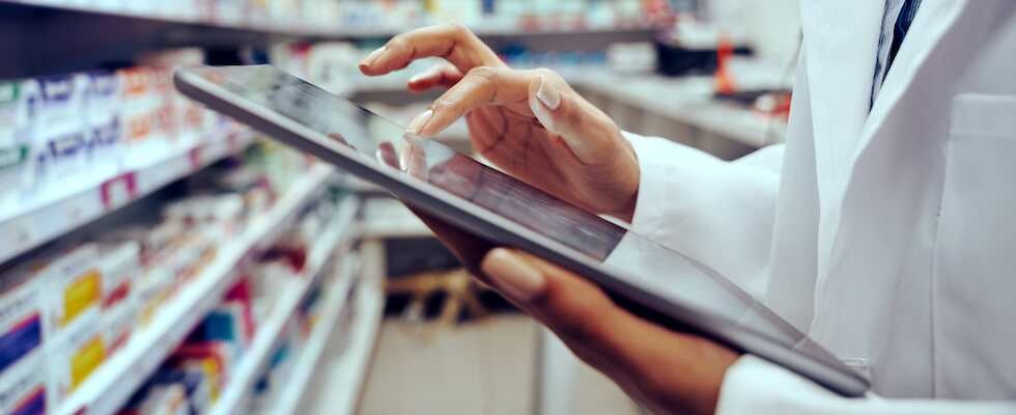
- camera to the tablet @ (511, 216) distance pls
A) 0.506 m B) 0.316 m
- B
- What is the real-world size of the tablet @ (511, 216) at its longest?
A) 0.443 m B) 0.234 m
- B
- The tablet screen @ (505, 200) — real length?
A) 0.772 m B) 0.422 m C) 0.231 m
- C
